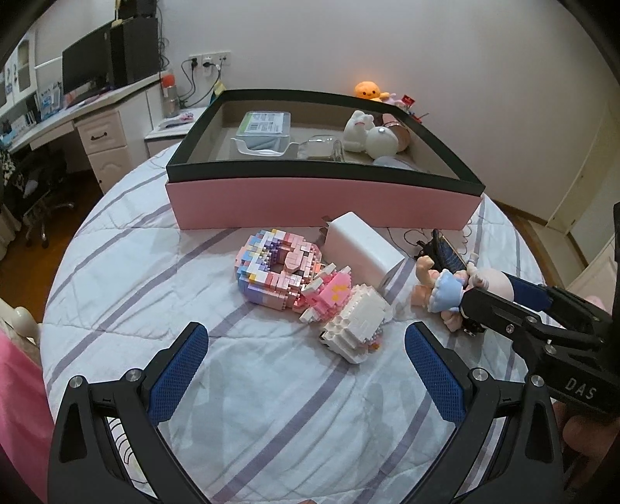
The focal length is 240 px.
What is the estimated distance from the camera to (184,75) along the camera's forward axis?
934mm

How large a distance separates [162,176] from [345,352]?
0.25 m

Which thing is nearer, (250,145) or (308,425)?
(308,425)

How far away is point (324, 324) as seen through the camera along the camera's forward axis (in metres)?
0.13

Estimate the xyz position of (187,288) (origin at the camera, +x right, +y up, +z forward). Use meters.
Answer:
(-0.077, -0.022, 0.144)

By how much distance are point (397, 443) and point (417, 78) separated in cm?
155.9

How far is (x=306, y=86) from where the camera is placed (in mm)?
1079

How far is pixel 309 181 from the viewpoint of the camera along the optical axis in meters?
0.16

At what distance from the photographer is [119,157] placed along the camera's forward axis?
2.600 feet

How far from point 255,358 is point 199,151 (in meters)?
0.19

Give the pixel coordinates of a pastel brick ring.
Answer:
[271,267]

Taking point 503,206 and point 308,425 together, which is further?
point 503,206

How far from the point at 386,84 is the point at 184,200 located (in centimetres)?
140.0

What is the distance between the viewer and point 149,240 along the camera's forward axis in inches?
6.46

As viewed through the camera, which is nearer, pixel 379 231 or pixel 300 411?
pixel 300 411

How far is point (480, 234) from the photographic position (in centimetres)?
21.8

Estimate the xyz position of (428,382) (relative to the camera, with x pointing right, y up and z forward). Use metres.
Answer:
(0.051, -0.053, 0.078)

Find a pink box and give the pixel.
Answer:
[322, 201]

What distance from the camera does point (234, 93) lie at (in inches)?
11.01

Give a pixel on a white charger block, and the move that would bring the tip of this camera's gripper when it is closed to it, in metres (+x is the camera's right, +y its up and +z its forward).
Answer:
(360,244), offset (0.034, 0.041, 0.011)
